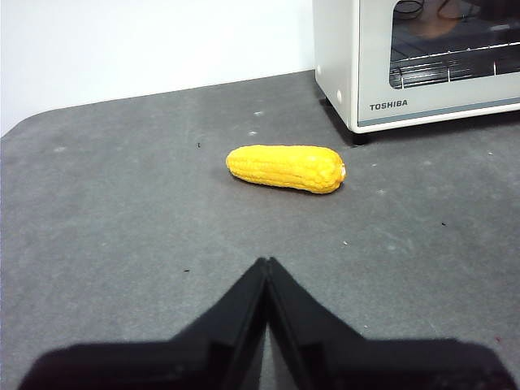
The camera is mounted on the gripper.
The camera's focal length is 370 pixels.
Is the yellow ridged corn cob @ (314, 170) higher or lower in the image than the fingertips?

Higher.

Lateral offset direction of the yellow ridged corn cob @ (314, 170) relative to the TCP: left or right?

Right.

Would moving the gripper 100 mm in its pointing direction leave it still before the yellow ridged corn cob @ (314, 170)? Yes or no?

yes

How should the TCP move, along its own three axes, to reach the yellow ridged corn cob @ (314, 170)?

45 mm to the right, 28 mm down, 227 mm forward.

